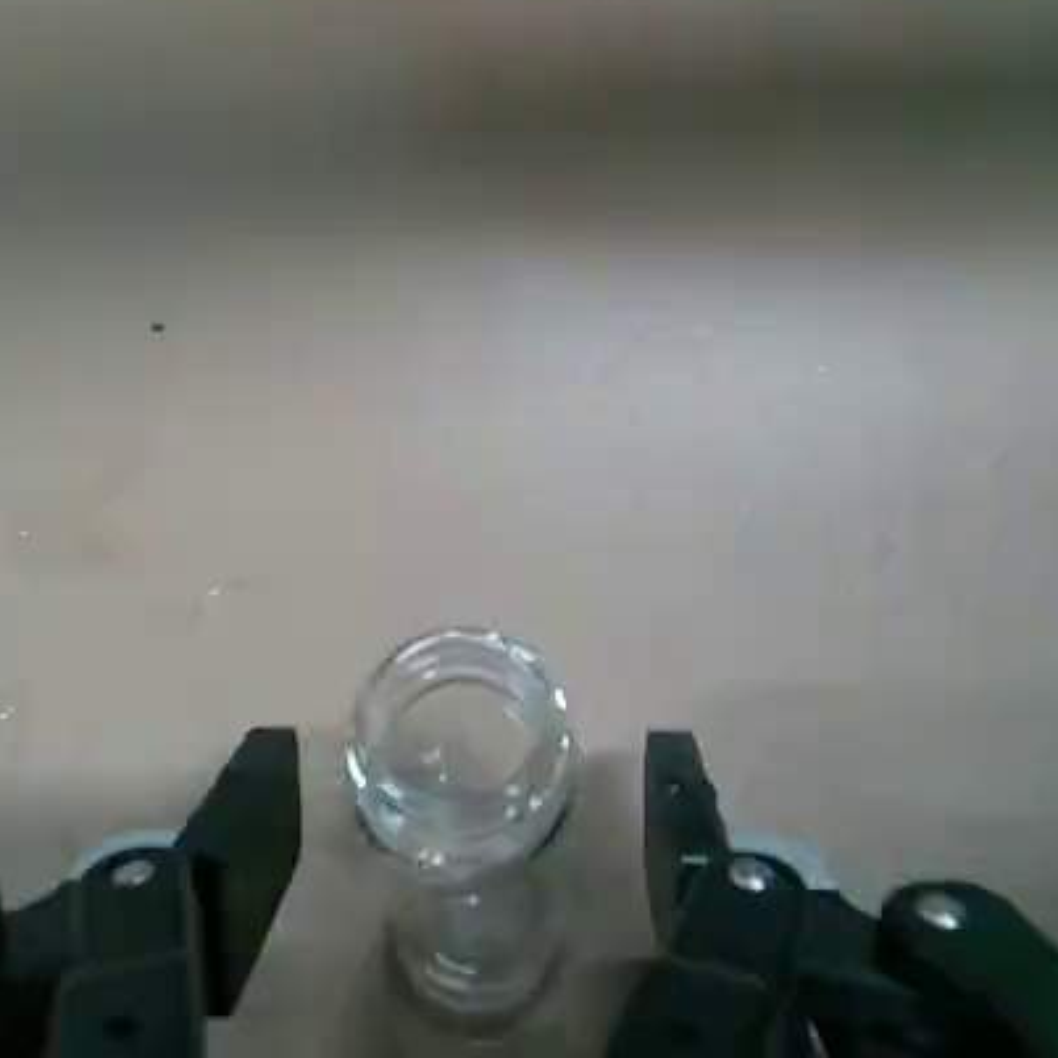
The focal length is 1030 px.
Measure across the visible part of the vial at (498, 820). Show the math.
Real size: about 2.2 cm
Edge pixels: (377, 848), (569, 805)
Apparent size = sqrt((569 - 377)^2 + (848 - 805)^2) = 197 px
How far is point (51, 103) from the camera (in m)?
0.303
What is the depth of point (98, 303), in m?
0.250
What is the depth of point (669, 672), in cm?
18.8
